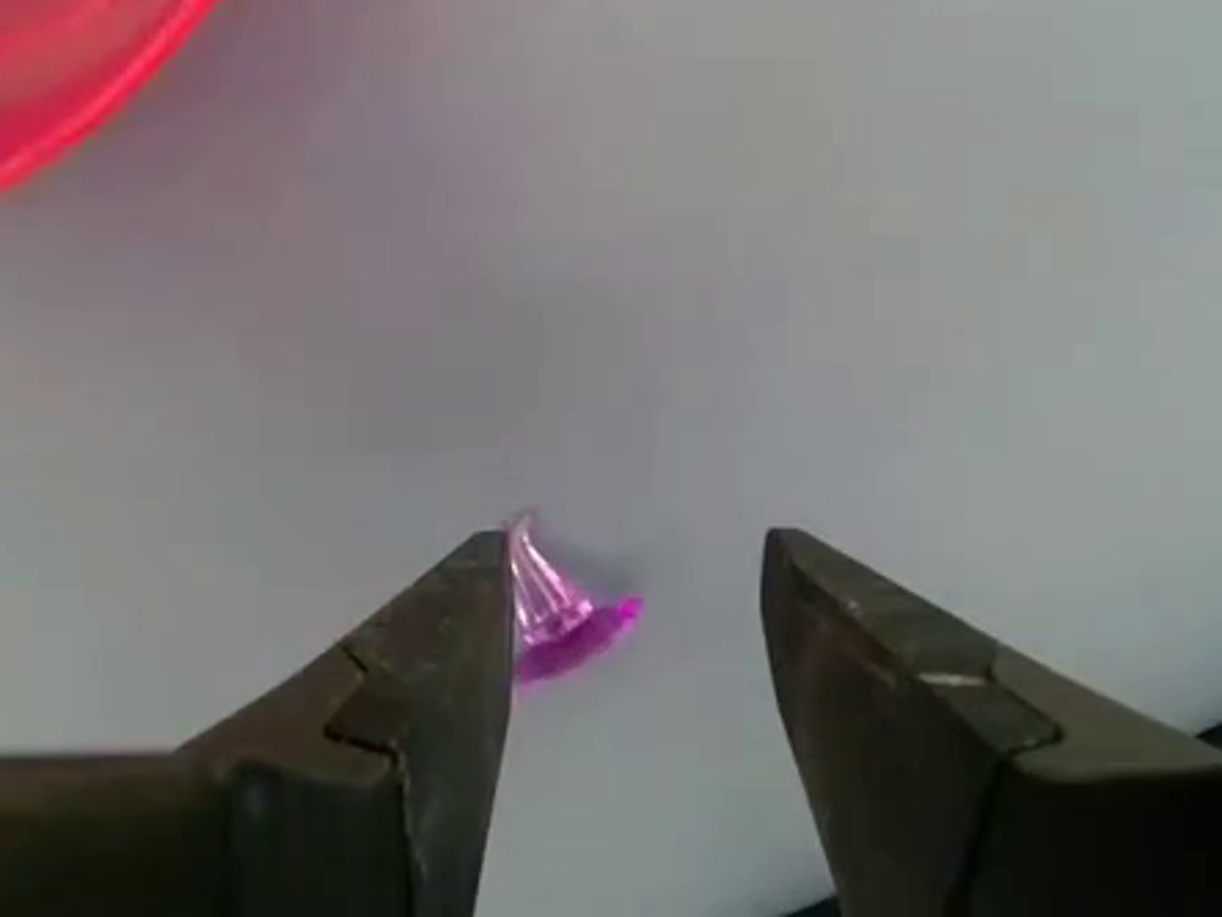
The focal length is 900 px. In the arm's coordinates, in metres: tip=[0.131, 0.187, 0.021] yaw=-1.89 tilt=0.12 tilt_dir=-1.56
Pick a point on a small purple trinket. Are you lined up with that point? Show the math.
Small purple trinket: pixel (554, 609)
Spot straight below the gripper: (611, 484)
Offset right in the picture ~ -0.008 m
Offset up in the picture ~ -0.020 m
Picture right, in the arm's axes = (cos(yaw), sin(yaw)) = (cos(-1.89), sin(-1.89)) = (-0.314, -0.949)
Picture up, in the arm's axes = (-sin(yaw), cos(yaw)) = (0.949, -0.314)
Move = offset right * picture right + offset up * picture up = -0.008 * (-0.314, -0.949) + (-0.020) * (0.949, -0.314) = (-0.016, 0.014) m
New position = tip + move = (0.131, 0.187) + (-0.016, 0.014) = (0.115, 0.201) m
Distance to move = sqrt((-0.016)**2 + 0.014**2) = 0.021 m
Lined up (within 0.02 m)? 0.021 >= 0.02, so no
